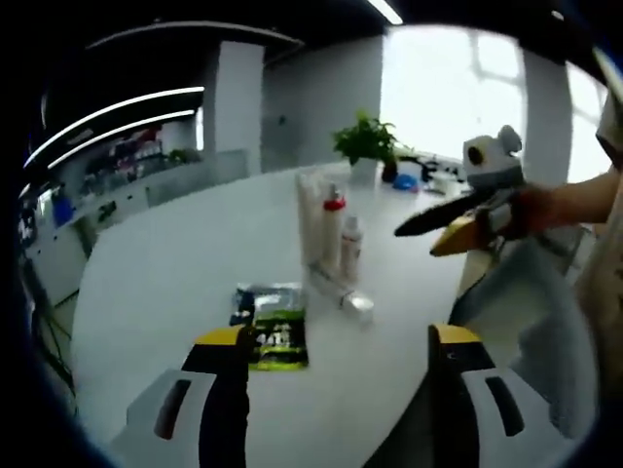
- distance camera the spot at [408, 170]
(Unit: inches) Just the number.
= 36.5
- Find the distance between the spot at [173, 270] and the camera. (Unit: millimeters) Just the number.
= 350
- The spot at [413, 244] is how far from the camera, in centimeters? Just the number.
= 47.9
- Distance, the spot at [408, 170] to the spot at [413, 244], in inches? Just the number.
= 23.4
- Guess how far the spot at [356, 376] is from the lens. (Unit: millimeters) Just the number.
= 201
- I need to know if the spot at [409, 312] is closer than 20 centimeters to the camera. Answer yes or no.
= No.
